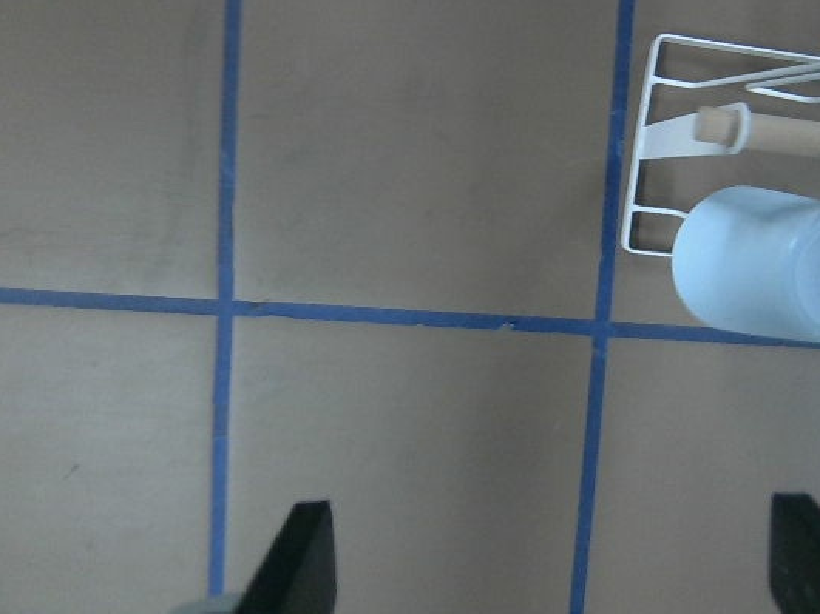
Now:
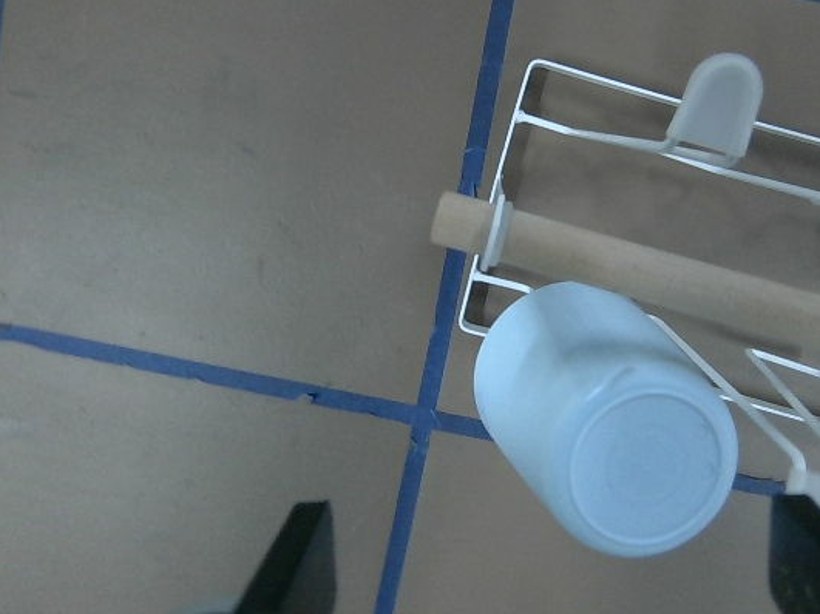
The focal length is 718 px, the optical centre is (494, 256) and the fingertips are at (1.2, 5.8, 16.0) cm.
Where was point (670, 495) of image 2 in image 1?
out of view
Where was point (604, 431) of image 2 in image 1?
[812, 257]
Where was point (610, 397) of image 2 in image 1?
[815, 232]
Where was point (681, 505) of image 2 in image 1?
out of view
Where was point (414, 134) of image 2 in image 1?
[569, 106]
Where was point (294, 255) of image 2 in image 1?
[486, 214]
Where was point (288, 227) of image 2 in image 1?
[479, 193]
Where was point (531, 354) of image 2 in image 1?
[735, 228]
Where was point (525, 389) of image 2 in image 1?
[738, 252]
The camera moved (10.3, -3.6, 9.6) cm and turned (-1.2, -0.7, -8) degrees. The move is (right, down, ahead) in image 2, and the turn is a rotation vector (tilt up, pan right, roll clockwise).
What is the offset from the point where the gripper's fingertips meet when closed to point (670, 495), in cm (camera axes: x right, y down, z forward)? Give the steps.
Match in image 1: out of view, so can't triangulate
Estimated depth ≈ 20.3 cm
Right of the camera = (x - centre x) × depth / focal length = (670 - 494) × 20.3 / 718 = 5.0 cm
Down from the camera = (y - centre y) × depth / focal length = (495 - 256) × 20.3 / 718 = 6.8 cm
From the fingertips = (right, down, depth) - fingertips = (5.0, 6.8, 20.3) - (1.2, 5.8, 16.0) = (3.8, 1.0, 4.3) cm
Would the fingertips close on that exact spot? no
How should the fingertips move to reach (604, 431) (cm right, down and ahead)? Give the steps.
Match in image 1: (812, 257)
Lens distortion: small
Corrected for the turn = (812, 257) rotated by (1.2, 0.7, 8) degrees = (820, 287)
Parallax in x = 820 - 604 = 216 px
Pixels from centre = 820 - 494 = 326 px
Depth = (focal length × move right - pixels from centre × move ahead) / parallax = (718 × 10.3 - 326 × 9.6) / 216 = (7395.4 - 3129.6) / 216 = 4265.8 / 216 = 19.7 cm
Right of the camera = (x - centre x) × depth / focal length = (604 - 494) × 19.7 / 718 = 3.0 cm
Down from the camera = (y - centre y) × depth / focal length = (431 - 256) × 19.7 / 718 = 4.8 cm
From the fingertips = (right, down, depth) - fingertips = (3.0, 4.8, 19.7) - (1.2, 5.8, 16.0) = (1.8, -1.0, 3.7) cm
Would the fingertips close on that exact spot? no
